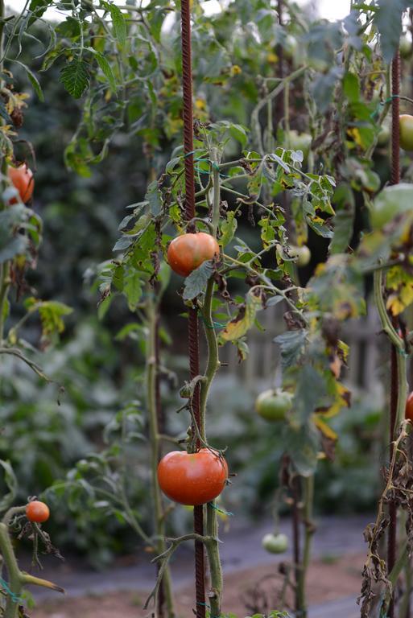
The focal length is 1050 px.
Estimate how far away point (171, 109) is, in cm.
170.1
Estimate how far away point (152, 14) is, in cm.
161.2
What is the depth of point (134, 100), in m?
1.666
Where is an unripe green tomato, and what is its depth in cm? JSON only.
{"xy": [274, 405], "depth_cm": 176.8}
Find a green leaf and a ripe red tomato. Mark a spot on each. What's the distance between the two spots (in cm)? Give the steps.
Green leaf: pixel (343, 219), depth ≈ 116.3 cm
Ripe red tomato: pixel (192, 476), depth ≈ 126.0 cm
Offset in the image plane ≈ 34.4 cm
Depth offset = 126.0 - 116.3 = 9.7 cm
Straight-line distance = sqrt(offset in the image plane^2 + depth offset^2) = sqrt(34.4^2 + 9.7^2) = 35.7 cm
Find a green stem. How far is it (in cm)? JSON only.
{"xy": [307, 542], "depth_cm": 183.8}
